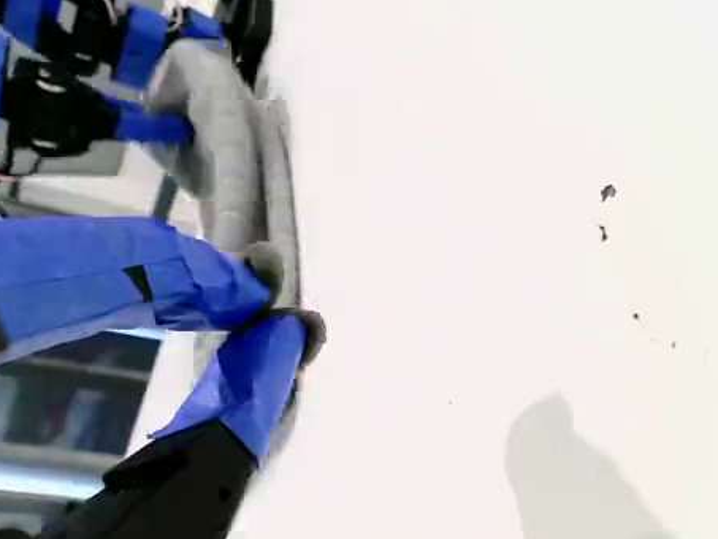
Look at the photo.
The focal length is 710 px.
From where the picture was taken, the point at (398, 262) is about 21.7 cm away.
The distance from the camera to the point at (446, 62) is 22.0 cm.
Out of the point at (412, 409) and the point at (579, 275), closest to the camera is the point at (579, 275).
The photo places the point at (443, 56) at a depth of 22.3 cm.
Between the point at (341, 232) and the point at (572, 484), the one more in the foreground is the point at (572, 484).
In the real scene, the point at (579, 275) and the point at (398, 262) are separated by 8.3 cm, point to point.
